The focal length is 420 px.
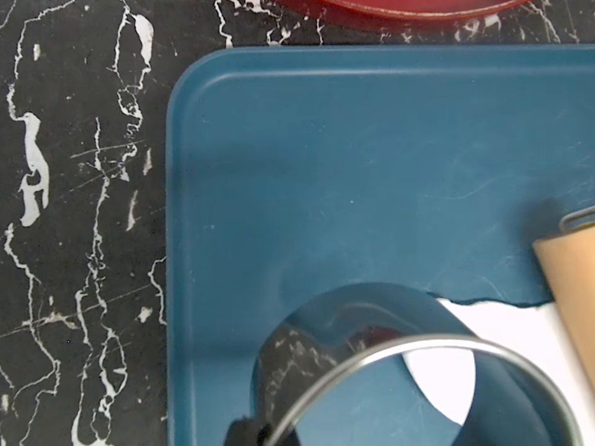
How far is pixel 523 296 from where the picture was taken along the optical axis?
215mm

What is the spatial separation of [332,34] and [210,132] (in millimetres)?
86

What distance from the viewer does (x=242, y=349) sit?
0.191 m

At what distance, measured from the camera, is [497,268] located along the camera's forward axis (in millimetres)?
216

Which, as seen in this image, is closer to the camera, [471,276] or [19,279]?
[19,279]

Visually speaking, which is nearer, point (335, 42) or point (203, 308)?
point (203, 308)

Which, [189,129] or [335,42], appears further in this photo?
[335,42]

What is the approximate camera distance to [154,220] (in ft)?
0.637

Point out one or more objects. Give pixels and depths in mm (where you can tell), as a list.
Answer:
- dough (515, 333): 211 mm
- shiny metal ring cutter (339, 319)

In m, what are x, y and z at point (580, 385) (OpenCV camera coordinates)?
(0.132, 0.071, 0.211)

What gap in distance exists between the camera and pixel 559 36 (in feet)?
0.820

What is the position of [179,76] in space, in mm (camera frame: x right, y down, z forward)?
(-62, -71, 208)

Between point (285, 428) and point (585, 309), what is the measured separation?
7.00 inches

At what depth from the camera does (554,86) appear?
0.239 meters

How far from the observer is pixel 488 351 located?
99mm

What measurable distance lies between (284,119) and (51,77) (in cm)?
11.8

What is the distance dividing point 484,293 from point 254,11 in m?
0.180

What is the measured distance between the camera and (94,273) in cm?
18.6
